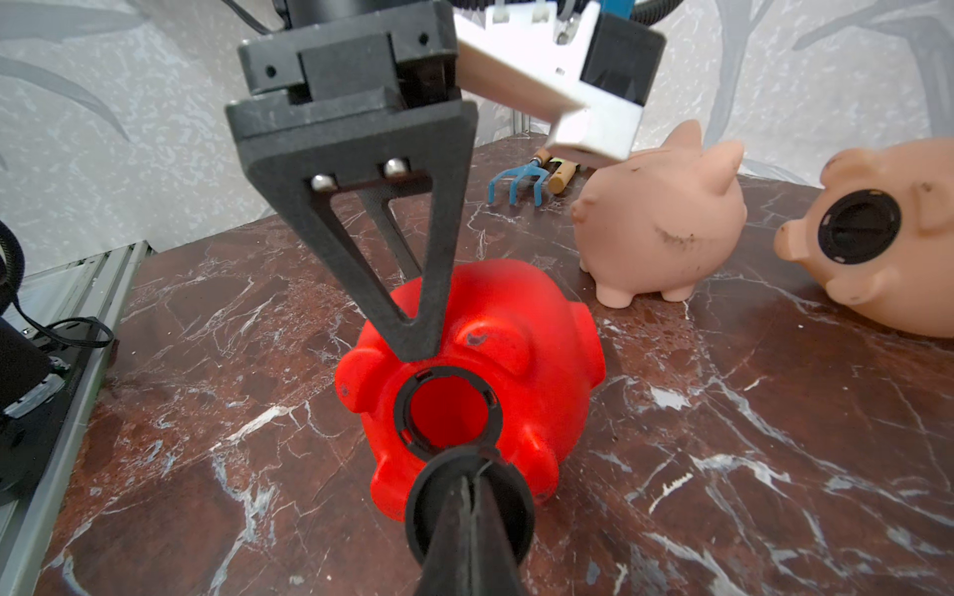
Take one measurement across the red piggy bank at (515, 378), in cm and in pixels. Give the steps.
True span ≈ 10.7 cm
Opposite edges: (364, 429), (601, 350)
Span in the image = √((601 − 364)² + (429 − 350)²) = 250 px
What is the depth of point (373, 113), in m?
0.089
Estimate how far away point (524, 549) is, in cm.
8.7
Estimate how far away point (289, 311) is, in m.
0.326
